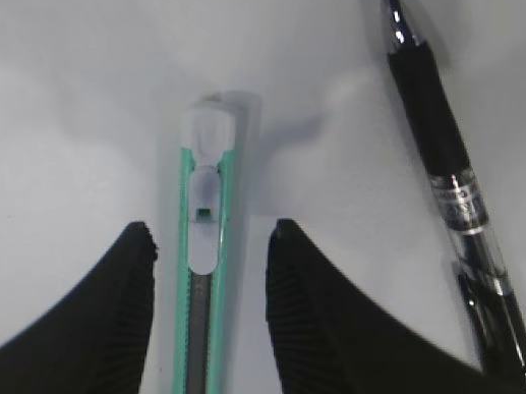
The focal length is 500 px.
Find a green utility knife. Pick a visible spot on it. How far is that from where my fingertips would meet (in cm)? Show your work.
Where the fingertips would meet: pixel (207, 235), depth ≈ 12.1 cm
Green utility knife: pixel (209, 124), depth ≈ 14.9 cm
Forward = object depth − fingertip depth = 14.9 − 12.1 = 2.8 cm
Right of the fingertips ≈ 0.0 cm
Down from the fingertips ≈ -2.7 cm
Total distance = √(forward² + right² + down²) = √(2.8² + 0.0² + (-2.7)²) = 3.9 cm
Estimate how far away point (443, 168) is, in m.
0.143
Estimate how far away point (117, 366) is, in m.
0.077
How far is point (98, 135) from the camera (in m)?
0.152
